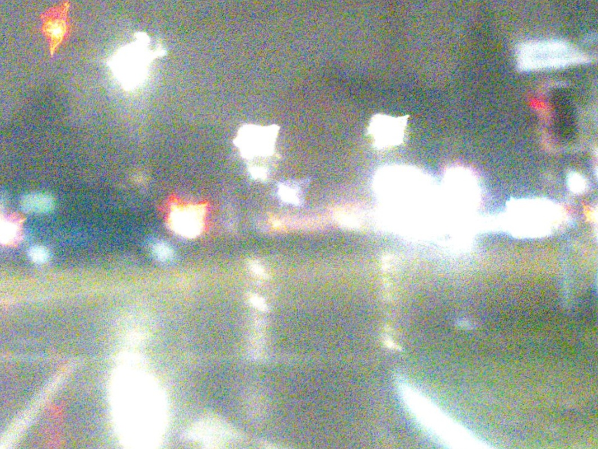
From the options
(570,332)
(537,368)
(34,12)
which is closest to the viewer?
(537,368)

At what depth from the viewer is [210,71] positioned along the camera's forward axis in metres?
26.3

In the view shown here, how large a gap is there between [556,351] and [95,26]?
32.1 ft

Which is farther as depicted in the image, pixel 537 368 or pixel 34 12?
pixel 34 12

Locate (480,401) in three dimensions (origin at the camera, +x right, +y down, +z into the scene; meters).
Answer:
(1.32, 1.28, 14.00)

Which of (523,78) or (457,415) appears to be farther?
(523,78)

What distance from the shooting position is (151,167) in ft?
86.2

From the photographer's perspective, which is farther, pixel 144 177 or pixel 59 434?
pixel 144 177

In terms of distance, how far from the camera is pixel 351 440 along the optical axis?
529 inches

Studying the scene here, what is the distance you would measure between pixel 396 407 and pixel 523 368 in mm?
1544

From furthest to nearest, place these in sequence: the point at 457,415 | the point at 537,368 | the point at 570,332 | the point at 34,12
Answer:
the point at 34,12 > the point at 570,332 > the point at 537,368 > the point at 457,415

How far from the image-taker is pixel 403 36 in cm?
2635

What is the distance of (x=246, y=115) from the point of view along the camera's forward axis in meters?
26.3

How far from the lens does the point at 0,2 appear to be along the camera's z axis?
25.8 meters

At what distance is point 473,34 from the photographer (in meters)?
26.5

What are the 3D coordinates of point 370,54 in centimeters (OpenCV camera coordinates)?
(98, -231, 2630)

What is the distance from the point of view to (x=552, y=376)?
16.0 meters

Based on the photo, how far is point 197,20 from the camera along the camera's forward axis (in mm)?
26173

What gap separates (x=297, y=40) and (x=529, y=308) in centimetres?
481

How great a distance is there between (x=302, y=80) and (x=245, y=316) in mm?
3326

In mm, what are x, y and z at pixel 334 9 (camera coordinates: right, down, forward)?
(478, -2922, 26291)

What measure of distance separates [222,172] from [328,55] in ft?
7.05

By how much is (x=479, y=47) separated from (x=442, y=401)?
12.2 metres
